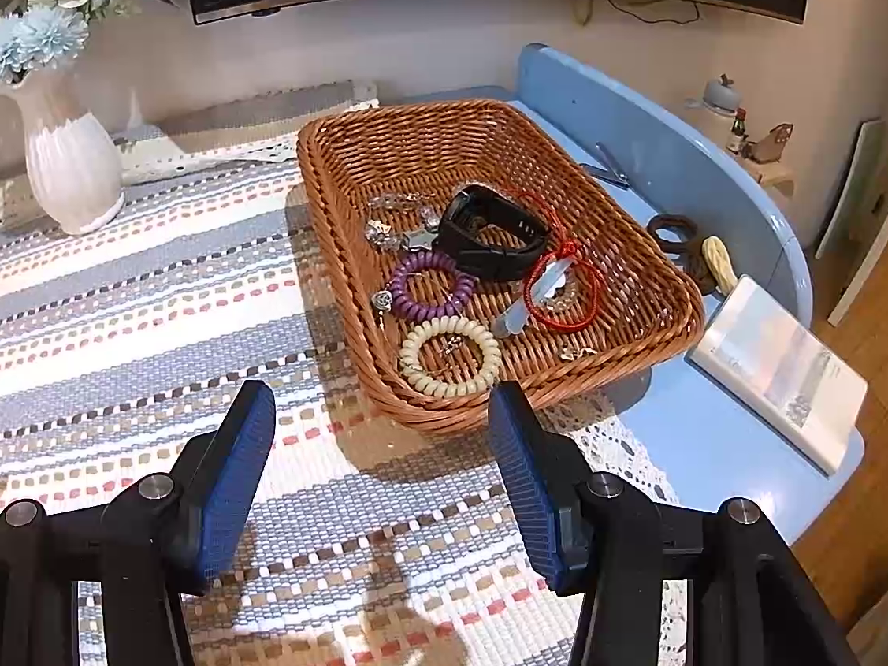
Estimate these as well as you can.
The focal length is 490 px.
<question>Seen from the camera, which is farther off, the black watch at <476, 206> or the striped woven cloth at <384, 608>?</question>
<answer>The black watch</answer>
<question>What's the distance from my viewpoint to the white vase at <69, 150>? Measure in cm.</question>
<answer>35.5 cm</answer>
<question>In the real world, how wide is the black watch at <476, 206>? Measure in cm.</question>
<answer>6.4 cm</answer>
